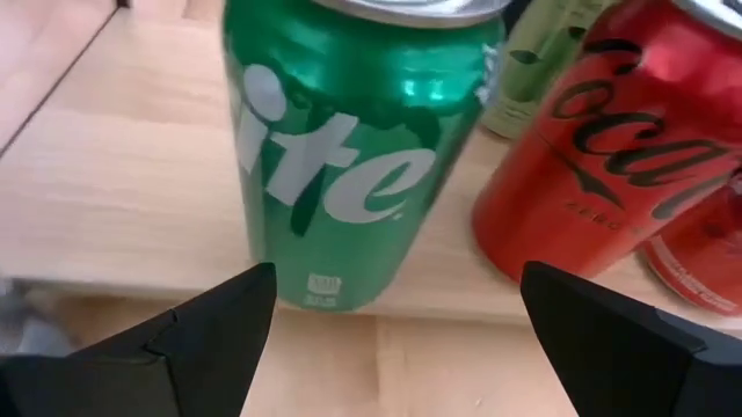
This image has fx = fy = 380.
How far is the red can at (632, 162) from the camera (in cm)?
11.9
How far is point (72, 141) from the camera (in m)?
0.180
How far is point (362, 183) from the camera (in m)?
0.090
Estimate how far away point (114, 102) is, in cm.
19.9
